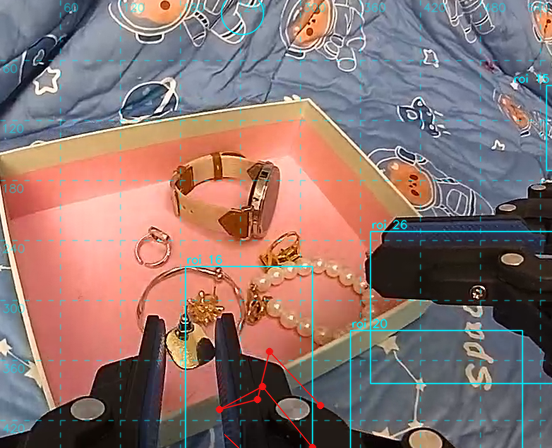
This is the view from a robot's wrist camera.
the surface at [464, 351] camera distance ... 23.3 cm.
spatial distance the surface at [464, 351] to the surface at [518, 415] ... 5.6 cm.
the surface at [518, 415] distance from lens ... 21.2 cm.
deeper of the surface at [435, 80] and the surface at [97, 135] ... The surface at [435, 80].
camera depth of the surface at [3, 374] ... 15.2 cm.
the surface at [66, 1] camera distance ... 23.6 cm.
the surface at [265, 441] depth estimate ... 7.6 cm.
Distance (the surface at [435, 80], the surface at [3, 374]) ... 45.9 cm.
